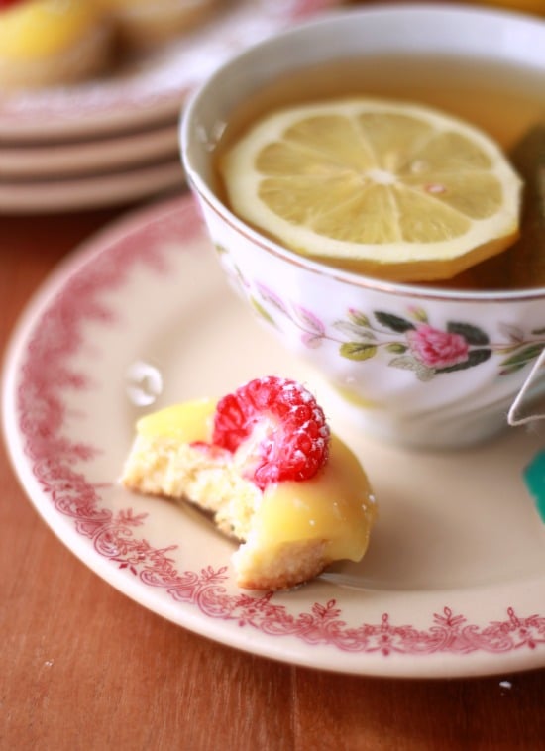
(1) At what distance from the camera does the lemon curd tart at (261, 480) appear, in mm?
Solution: 230 mm
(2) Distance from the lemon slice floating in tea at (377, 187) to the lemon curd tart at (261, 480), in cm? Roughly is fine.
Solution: 7 cm
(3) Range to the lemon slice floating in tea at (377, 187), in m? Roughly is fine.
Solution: 0.26 m
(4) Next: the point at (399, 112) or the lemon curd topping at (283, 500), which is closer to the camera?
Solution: the lemon curd topping at (283, 500)
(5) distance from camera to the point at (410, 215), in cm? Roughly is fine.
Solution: 26 cm
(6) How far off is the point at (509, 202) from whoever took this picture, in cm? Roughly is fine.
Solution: 26 cm
